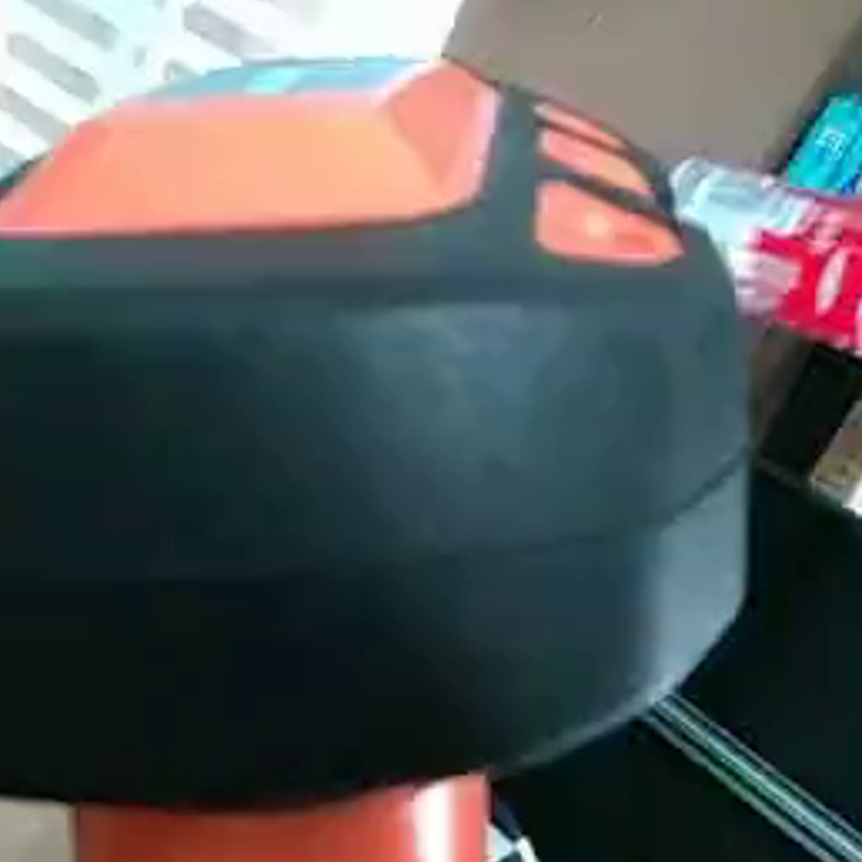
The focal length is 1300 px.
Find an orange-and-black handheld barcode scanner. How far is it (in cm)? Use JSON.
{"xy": [262, 479], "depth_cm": 6.7}
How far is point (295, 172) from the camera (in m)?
0.089
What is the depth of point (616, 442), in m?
0.074
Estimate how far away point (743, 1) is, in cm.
86.5
